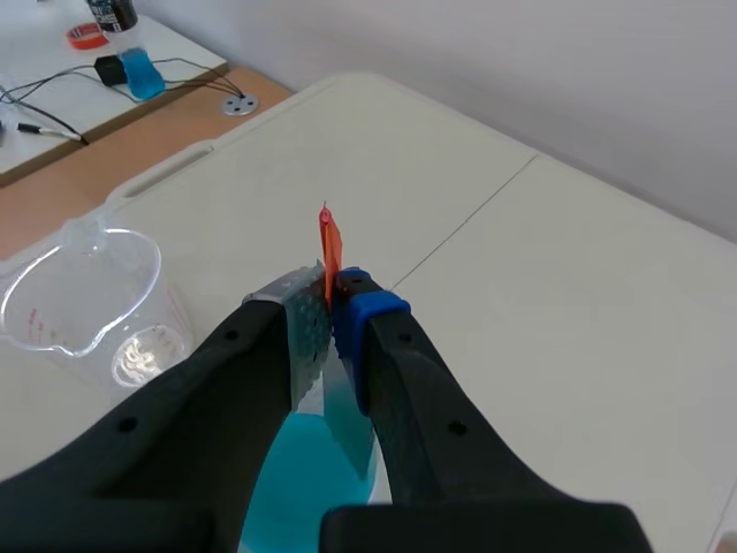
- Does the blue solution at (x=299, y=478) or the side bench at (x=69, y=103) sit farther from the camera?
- The side bench
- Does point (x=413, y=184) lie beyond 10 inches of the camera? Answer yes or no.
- Yes
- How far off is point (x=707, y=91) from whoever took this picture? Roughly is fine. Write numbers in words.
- Seventeen inches
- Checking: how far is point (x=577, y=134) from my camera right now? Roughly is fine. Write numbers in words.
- Twenty-two inches
